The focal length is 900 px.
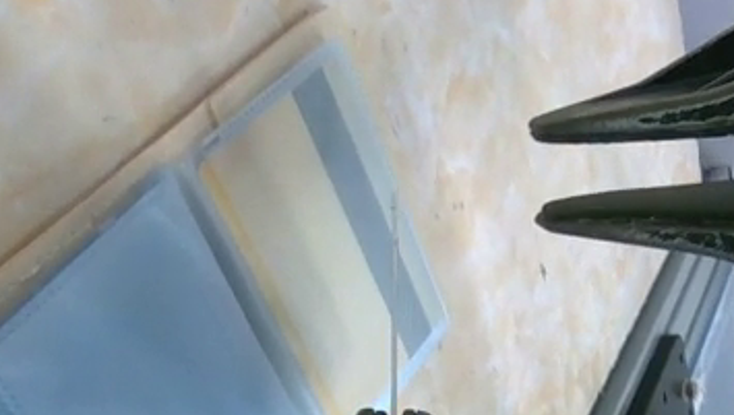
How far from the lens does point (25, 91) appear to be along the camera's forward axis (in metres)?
0.169

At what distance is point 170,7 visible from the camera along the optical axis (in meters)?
0.202

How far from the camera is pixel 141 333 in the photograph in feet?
0.567

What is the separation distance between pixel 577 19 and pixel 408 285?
0.650 feet

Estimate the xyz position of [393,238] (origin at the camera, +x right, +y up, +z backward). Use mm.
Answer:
(8, -10, -270)

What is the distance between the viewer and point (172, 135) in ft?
0.636

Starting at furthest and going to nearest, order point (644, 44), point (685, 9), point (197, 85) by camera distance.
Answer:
point (685, 9) > point (644, 44) > point (197, 85)

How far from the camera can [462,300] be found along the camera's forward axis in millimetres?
308

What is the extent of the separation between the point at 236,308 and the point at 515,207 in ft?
0.586

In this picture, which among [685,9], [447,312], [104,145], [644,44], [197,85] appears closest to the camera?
[104,145]

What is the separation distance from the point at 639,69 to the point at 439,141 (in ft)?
0.806

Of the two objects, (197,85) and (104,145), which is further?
(197,85)

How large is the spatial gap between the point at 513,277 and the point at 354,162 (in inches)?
4.58

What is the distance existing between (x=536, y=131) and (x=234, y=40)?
7.4 centimetres

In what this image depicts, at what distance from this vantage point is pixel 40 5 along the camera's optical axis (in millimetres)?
173

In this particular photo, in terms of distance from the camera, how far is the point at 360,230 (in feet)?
0.832

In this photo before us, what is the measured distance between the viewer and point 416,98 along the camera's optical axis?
0.290 metres

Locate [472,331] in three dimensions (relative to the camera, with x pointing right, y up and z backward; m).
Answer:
(0.038, -0.044, -0.313)

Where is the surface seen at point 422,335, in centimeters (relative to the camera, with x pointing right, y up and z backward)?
(1.8, -4.1, -28.3)

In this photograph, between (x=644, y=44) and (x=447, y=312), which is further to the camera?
(x=644, y=44)

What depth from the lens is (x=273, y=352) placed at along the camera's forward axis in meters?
0.208

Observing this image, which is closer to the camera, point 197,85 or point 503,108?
point 197,85

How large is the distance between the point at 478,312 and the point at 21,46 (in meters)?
0.193
